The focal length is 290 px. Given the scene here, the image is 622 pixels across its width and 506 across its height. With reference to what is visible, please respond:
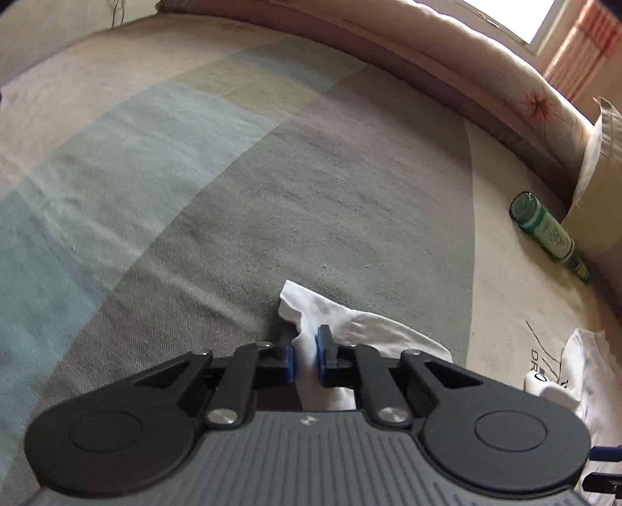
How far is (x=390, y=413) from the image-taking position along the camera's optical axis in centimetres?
6.2

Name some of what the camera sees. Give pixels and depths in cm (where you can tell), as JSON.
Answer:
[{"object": "floral pillow", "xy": [606, 194]}, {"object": "rolled quilt", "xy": [446, 65], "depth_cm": 43.9}, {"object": "bed cover", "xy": [194, 175], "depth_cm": 21.0}]

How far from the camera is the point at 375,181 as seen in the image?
0.267m

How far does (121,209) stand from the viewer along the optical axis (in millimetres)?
176

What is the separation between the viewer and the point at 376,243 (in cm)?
22.3

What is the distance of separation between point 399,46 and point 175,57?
17.18 inches

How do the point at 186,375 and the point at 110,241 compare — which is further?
the point at 110,241

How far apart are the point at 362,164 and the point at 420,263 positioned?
0.388ft

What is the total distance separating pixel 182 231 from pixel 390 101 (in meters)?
0.396

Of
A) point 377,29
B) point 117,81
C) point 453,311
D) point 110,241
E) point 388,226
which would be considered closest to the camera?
point 110,241

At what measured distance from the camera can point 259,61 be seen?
14.61 inches

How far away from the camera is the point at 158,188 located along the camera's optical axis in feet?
0.639

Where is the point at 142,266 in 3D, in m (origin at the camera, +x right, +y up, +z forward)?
(-0.104, -0.002, 0.161)

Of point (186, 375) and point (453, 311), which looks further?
point (453, 311)

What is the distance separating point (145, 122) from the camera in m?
0.231

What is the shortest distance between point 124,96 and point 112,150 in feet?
0.374

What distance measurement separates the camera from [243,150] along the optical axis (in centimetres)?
24.1

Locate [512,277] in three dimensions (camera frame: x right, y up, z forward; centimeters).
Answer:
(22.3, -1.6, 25.8)
